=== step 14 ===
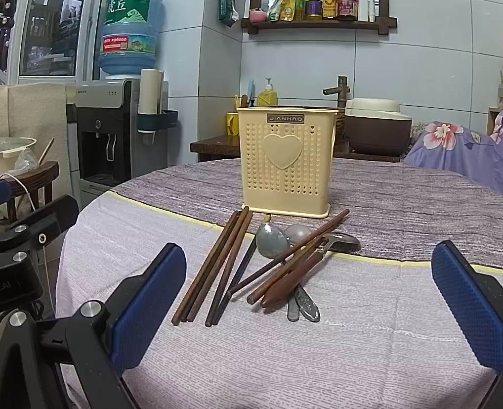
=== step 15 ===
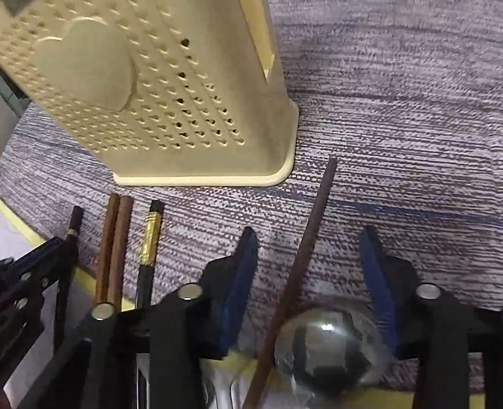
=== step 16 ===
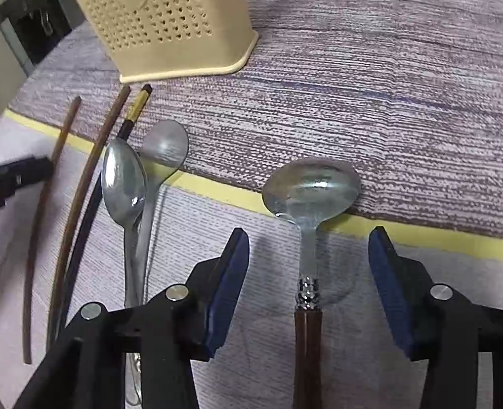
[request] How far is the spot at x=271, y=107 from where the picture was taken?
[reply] 18.7 centimetres
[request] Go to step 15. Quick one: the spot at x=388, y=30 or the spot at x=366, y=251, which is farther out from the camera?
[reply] the spot at x=388, y=30
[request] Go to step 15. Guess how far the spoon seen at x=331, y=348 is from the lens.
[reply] 10.9 centimetres
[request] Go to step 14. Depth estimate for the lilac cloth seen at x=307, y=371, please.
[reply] 17.6 centimetres
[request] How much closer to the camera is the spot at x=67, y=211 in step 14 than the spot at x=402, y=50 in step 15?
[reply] 2.4 centimetres
